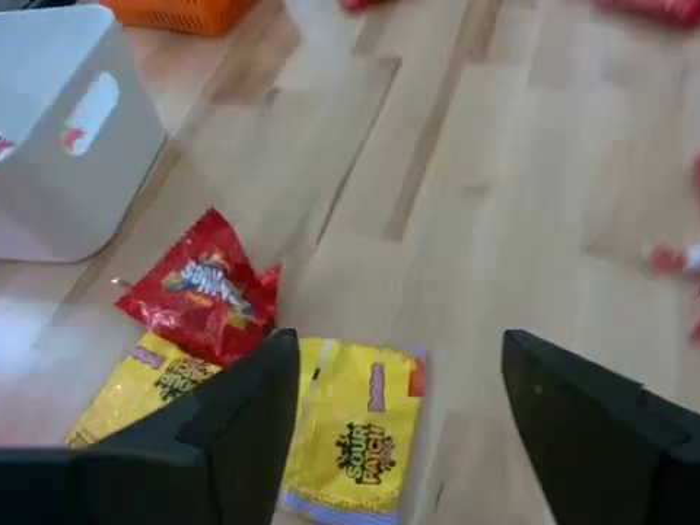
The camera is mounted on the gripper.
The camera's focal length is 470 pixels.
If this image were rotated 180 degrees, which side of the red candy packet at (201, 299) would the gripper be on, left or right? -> Left
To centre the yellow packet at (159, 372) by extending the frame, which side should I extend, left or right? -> Left
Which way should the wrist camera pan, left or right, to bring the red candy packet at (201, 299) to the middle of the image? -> Left
